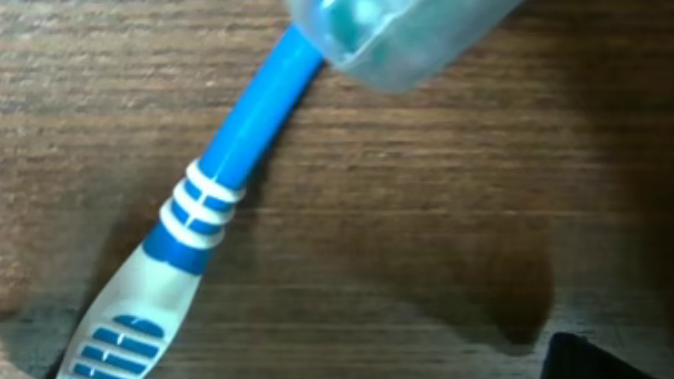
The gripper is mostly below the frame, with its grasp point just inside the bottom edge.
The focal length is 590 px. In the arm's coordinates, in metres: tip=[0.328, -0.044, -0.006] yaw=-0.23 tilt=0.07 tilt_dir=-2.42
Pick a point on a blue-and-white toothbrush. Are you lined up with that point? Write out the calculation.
Blue-and-white toothbrush: pixel (129, 325)
Spot straight below the gripper: (261, 334)
Error right in the picture ≈ -0.018 m
Error up in the picture ≈ 0.015 m
Picture right, in the arm's axes = (cos(yaw), sin(yaw)) = (cos(-0.23), sin(-0.23)) = (0.974, -0.228)
Picture up, in the arm's axes = (-sin(yaw), cos(yaw)) = (0.228, 0.974)
Move = error right · picture right + error up · picture up = -0.018 · (0.974, -0.228) + 0.015 · (0.228, 0.974) = (-0.014, 0.019) m
New position = tip + move = (0.328, -0.044) + (-0.014, 0.019) = (0.314, -0.025) m
Length of the move = √((-0.014)² + 0.019²) = 0.024 m
Lined up (within 0.02 m)? 0.024 ≥ 0.02, so no
